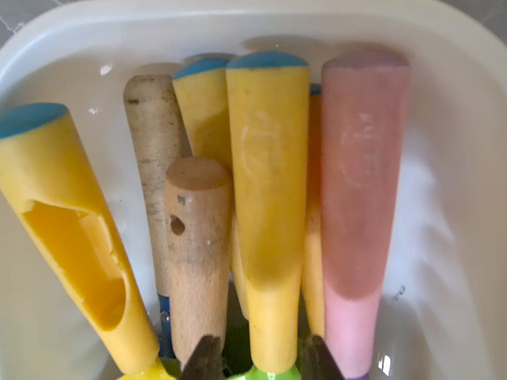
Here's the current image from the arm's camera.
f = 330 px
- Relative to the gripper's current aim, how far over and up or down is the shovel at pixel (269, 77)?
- 3 mm to the right, 67 mm up
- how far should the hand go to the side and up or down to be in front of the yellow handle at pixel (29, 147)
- 65 mm to the left, 50 mm up
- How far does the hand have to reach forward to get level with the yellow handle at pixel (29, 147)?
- 23 mm
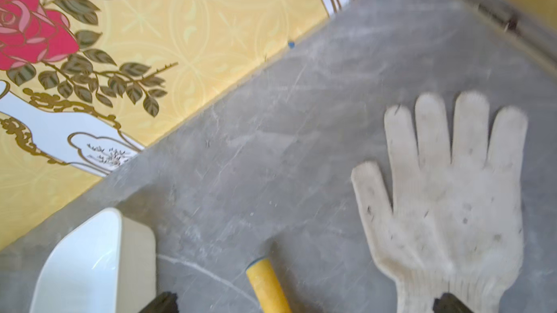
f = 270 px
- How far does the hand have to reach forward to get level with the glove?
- 120 mm
